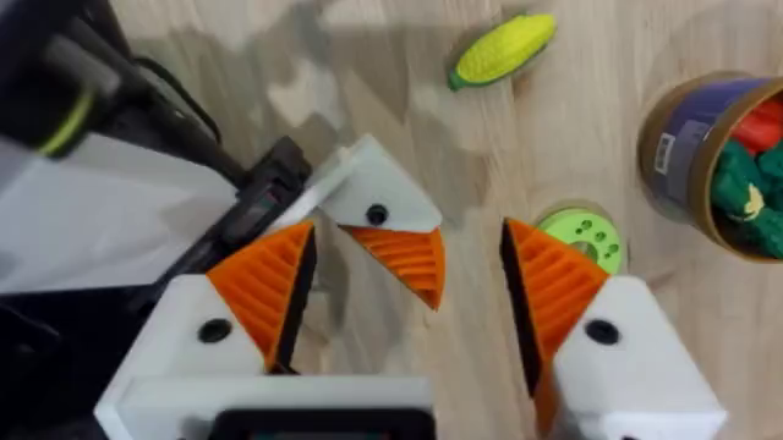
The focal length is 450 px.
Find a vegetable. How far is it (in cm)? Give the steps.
Pixel: (502, 49)
Edges: (488, 32), (514, 71)
Size in pixels = sqrt((514 - 488)^2 + (71 - 32)^2) = 47 px
Real size: about 3.6 cm
Distance from the camera = focal length * real size / size in pixels = 450 * 3.6 / 47 = 34.5 cm
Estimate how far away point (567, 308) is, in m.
0.13
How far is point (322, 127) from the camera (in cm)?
37.4
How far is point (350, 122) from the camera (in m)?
0.37
